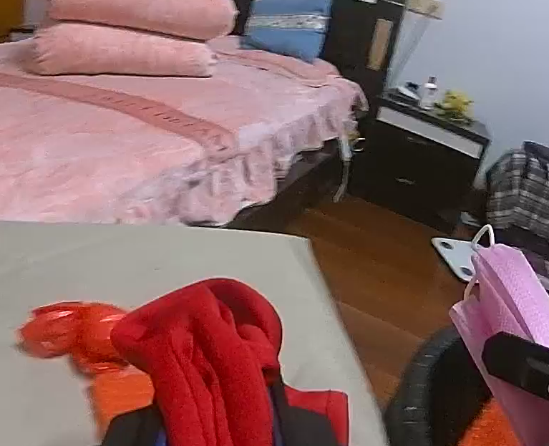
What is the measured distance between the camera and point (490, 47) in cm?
179.0

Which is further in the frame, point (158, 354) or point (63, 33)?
point (63, 33)

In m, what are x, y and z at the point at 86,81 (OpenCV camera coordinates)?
(-0.536, -0.430, 1.162)

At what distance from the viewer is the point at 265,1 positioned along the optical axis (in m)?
2.003

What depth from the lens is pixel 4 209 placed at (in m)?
0.526

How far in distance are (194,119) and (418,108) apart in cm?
110.4

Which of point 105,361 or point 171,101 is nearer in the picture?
point 105,361

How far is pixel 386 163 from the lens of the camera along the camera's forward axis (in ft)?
6.037

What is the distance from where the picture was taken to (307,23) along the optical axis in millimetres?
1857

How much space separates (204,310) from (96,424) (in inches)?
7.67

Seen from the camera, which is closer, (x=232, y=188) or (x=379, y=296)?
(x=232, y=188)

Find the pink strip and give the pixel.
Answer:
[523,306]

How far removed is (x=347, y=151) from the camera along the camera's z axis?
1719 millimetres

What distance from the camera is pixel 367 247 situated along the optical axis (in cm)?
158.1

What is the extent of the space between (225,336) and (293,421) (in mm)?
27

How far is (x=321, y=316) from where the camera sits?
0.395m

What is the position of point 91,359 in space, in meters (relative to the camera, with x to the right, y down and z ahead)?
(-0.123, 0.091, 0.268)

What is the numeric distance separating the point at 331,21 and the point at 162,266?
6.294 ft
